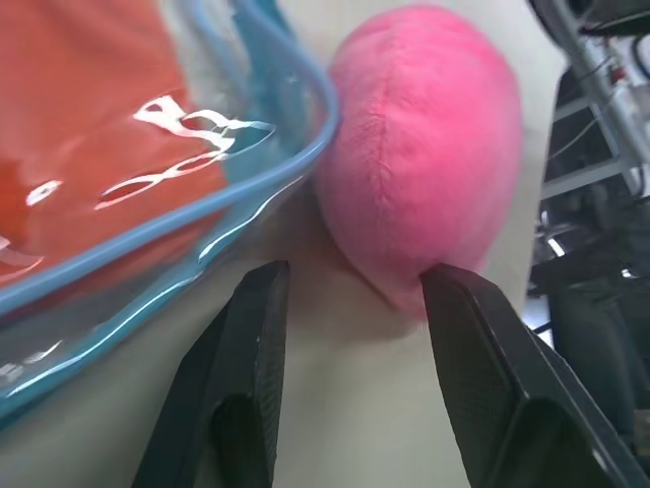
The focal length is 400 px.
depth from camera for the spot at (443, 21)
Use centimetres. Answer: 10.7 cm
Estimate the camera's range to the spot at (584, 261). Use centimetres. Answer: 97.7 cm
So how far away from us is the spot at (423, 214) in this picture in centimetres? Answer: 9.0 cm
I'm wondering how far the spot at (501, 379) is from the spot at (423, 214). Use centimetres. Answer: 4.1 cm
